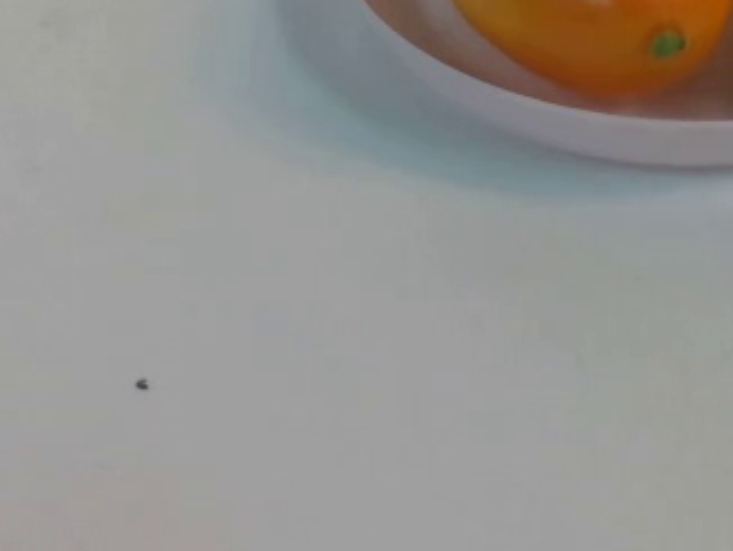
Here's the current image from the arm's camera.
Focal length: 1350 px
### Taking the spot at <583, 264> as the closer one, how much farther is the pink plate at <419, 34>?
About 0.053 m

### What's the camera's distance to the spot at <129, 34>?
About 0.379 m

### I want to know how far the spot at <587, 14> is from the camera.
About 0.297 m

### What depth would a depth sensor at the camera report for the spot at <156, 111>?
About 0.354 m

